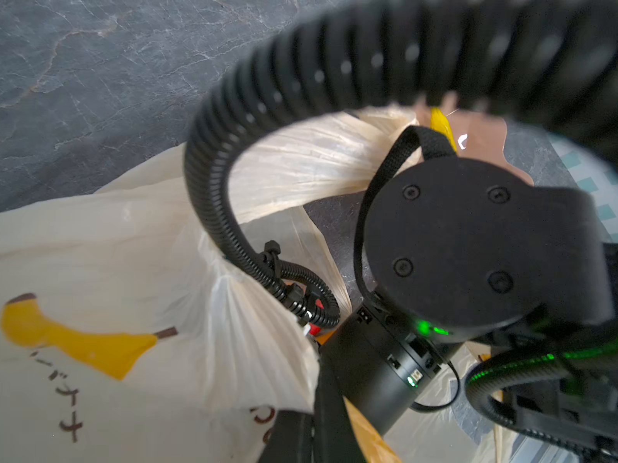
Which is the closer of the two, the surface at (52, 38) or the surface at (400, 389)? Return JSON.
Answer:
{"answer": "surface at (400, 389)"}
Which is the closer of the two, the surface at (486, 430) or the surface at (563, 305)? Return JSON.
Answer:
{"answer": "surface at (563, 305)"}
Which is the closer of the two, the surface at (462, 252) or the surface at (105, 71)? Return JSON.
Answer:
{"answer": "surface at (462, 252)"}
